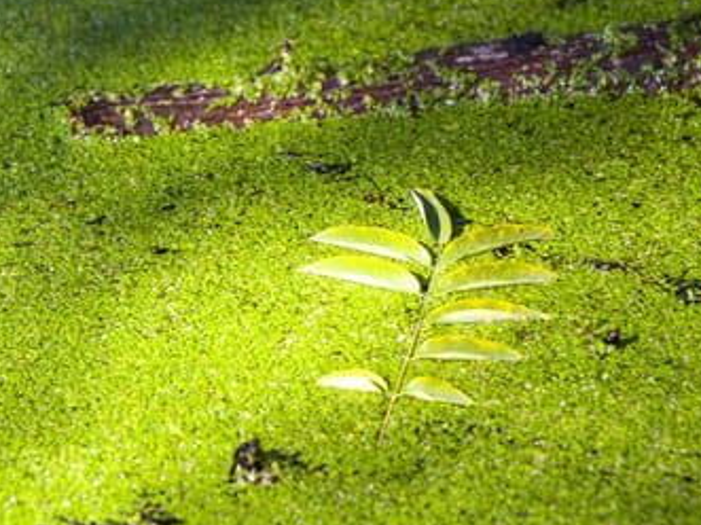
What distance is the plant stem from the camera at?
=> It's 31.7 in away.
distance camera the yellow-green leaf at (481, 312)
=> Its depth is about 32.1 in.
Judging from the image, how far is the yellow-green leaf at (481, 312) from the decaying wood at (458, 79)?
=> Just about 7.9 in.
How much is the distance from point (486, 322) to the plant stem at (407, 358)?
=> They're about 1.8 in apart.
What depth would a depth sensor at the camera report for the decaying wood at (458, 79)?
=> Approximately 38.2 in.
